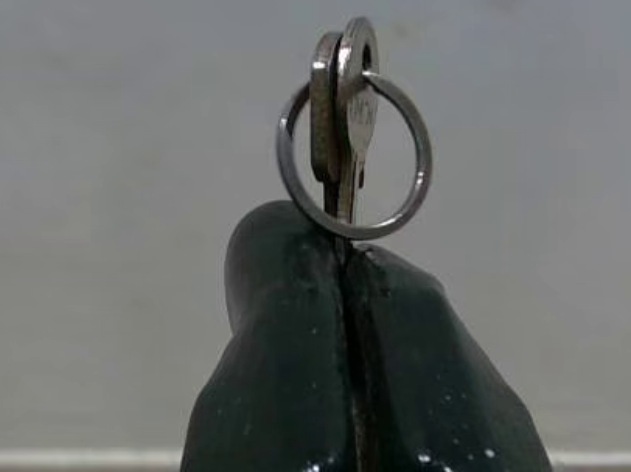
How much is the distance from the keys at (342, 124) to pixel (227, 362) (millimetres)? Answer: Approximately 37 mm
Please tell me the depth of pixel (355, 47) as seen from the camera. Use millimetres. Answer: Approximately 83 mm
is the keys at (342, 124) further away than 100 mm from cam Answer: No
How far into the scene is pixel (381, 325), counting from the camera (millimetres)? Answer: Approximately 69 mm
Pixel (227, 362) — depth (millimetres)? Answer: Approximately 67 mm
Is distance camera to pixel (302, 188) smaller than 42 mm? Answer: No
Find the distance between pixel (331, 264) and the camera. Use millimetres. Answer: Approximately 80 mm
